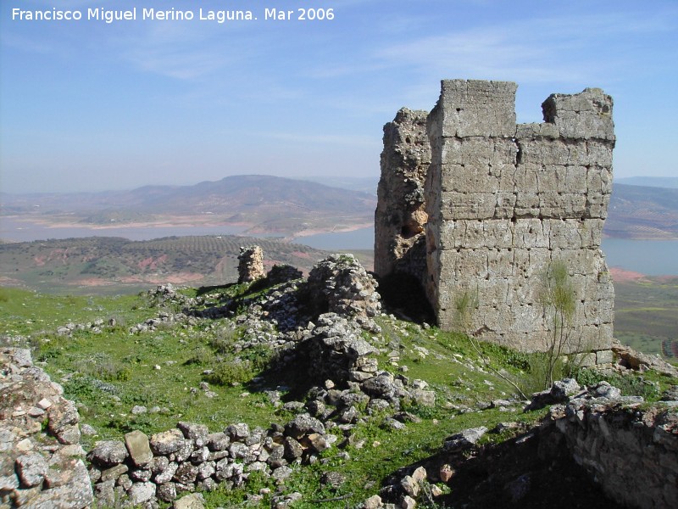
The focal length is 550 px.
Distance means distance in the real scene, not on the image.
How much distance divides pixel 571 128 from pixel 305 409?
9.35m

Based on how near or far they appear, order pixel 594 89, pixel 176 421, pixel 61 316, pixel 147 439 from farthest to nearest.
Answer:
pixel 61 316, pixel 594 89, pixel 176 421, pixel 147 439

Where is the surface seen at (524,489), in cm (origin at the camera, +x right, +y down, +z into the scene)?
(177, 224, 527)

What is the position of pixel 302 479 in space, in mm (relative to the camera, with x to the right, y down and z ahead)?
(-460, 2805, 6867)

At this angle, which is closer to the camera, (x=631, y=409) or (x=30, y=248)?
(x=631, y=409)

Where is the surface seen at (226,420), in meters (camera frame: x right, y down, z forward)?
(-1.73, 2.56, 8.51)

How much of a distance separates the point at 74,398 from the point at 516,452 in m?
6.61

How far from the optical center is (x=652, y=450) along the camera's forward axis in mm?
4504

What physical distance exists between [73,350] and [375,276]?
855 cm

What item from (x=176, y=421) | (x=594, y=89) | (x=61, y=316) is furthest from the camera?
(x=61, y=316)

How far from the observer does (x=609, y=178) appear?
13695mm

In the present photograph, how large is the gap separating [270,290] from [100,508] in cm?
1114

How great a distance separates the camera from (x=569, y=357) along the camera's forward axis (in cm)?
1220

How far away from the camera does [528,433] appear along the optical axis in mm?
6426

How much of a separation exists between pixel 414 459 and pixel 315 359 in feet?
13.1

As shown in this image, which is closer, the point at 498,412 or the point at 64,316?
the point at 498,412

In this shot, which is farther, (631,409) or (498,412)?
(498,412)

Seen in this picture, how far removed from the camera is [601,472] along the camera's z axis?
504cm

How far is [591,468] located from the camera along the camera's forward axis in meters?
5.15

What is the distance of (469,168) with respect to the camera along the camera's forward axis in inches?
514

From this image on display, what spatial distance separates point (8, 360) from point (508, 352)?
416 inches

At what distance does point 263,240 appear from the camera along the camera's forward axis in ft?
250

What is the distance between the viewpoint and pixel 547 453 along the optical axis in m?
5.71
